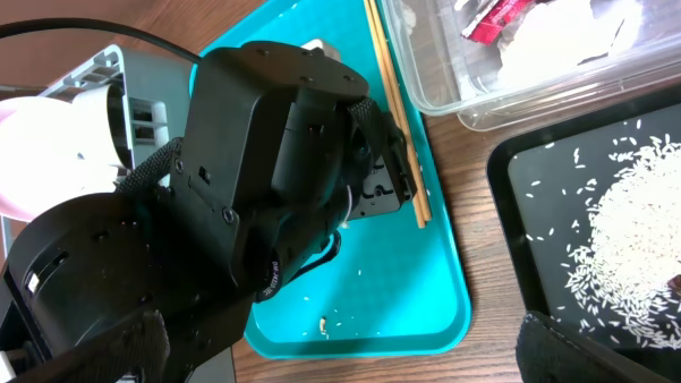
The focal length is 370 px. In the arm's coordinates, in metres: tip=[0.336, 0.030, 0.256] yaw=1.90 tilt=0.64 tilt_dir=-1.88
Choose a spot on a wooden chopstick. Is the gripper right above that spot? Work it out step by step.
Wooden chopstick: at (423, 210)
Spot straight below the gripper: (497, 220)
Error right in the image: about -0.064 m
Error up in the image: about 0.006 m
Image right, in the arm's axes = (cos(yaw), sin(yaw)) = (cos(1.90), sin(1.90)) = (-0.323, 0.946)
Image up, in the arm's axes = (-sin(yaw), cos(yaw)) = (-0.946, -0.323)
Move = error right * image right + error up * image up = -0.064 * (-0.323, 0.946) + 0.006 * (-0.946, -0.323) = (0.015, -0.062) m
New position = tip + move = (0.336, 0.030) + (0.015, -0.062) = (0.351, -0.032) m
Distance to move = sqrt(0.015^2 + (-0.062)^2) = 0.064 m
Lined up (within 0.02 m)? 0.064 >= 0.02, so no
